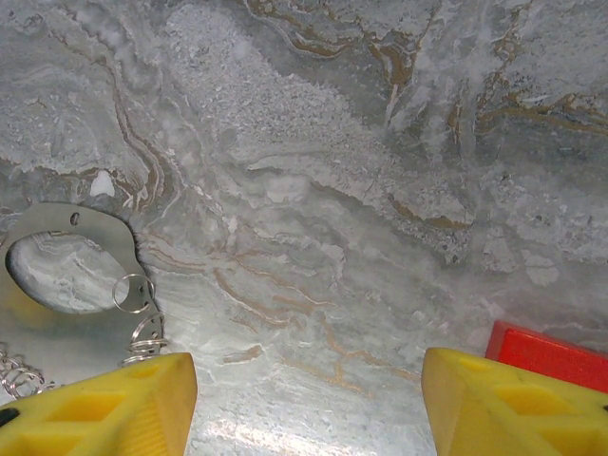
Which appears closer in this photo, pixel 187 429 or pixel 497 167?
pixel 187 429

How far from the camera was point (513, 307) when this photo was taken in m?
0.159

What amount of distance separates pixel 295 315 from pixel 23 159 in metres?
0.244

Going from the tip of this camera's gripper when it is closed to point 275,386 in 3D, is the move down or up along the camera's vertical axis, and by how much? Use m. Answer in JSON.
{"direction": "down", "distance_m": 0.046}

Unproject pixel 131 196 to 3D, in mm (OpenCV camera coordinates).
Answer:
(-111, -21, 236)

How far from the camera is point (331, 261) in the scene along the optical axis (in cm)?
18.8

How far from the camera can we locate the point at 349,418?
6.94 inches

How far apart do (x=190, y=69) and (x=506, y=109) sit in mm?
182

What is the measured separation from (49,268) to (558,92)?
1.033 ft

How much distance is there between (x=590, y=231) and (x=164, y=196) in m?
0.219

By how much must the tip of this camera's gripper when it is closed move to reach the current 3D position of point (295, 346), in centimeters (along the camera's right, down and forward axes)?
(-0.6, 2.5, 9.6)

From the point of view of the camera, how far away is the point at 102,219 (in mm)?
242

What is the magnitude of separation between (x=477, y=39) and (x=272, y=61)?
0.108m

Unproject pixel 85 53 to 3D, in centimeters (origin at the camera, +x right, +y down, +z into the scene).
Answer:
(-15.9, -12.7, 26.6)

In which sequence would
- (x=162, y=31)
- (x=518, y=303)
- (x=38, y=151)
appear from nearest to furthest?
1. (x=518, y=303)
2. (x=162, y=31)
3. (x=38, y=151)

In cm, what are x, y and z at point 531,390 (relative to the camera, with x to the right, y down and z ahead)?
(4.4, 3.1, 7.1)

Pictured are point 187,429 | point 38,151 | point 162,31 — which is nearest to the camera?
point 187,429

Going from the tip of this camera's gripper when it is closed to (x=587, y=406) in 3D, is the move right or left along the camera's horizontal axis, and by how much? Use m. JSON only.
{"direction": "right", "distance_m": 0.047}

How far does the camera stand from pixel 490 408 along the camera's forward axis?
6.3 centimetres

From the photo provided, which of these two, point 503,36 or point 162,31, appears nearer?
point 503,36

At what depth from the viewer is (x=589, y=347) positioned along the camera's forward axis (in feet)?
0.487

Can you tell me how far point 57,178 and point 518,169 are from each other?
0.945 feet

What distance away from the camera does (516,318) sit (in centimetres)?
15.8

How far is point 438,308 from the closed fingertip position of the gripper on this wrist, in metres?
0.096

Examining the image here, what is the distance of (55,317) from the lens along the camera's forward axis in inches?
9.70

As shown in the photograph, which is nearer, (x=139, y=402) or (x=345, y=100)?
(x=139, y=402)

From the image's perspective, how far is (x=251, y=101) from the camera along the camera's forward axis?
0.705ft
